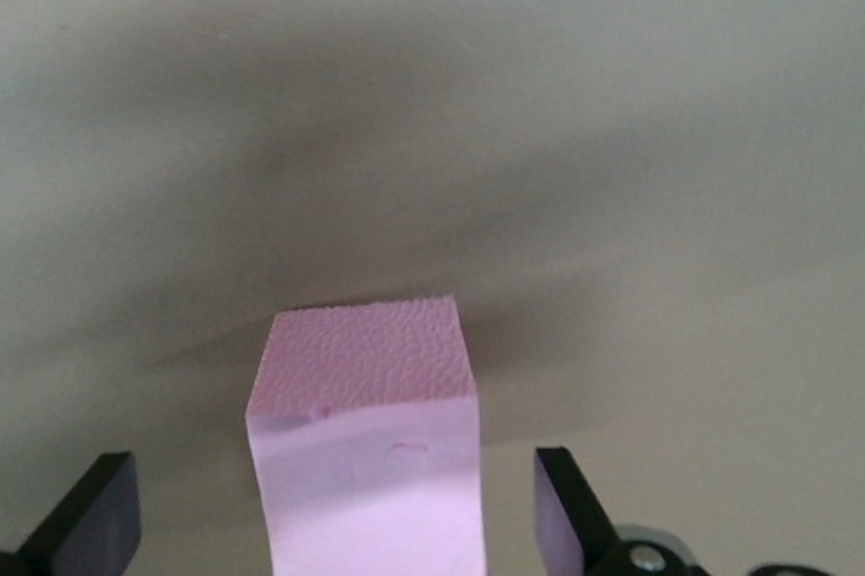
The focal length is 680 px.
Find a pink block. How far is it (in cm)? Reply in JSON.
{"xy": [365, 402], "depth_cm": 17.2}
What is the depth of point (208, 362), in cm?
23.1
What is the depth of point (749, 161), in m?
0.21
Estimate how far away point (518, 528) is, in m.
0.26
